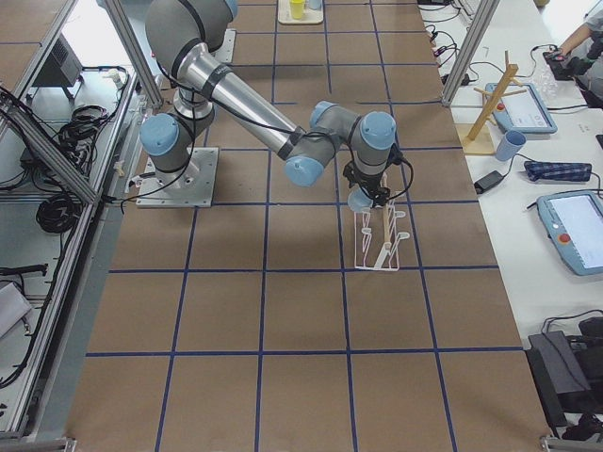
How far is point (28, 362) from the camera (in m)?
1.56
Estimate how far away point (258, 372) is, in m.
0.92
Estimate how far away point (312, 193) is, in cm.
120.1
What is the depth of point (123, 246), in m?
1.10
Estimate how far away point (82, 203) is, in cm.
194.5
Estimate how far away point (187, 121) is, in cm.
107.1
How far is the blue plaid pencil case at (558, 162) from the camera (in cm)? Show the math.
True size: about 24.2 cm
Opposite edges: (524, 162), (591, 163)
Size in the image = sqrt((591 - 524)^2 + (163 - 162)^2) = 67 px
Focal length: about 350 px
Distance = focal length * true size / size in the image = 350 * 24.2 / 67 = 126.4 cm
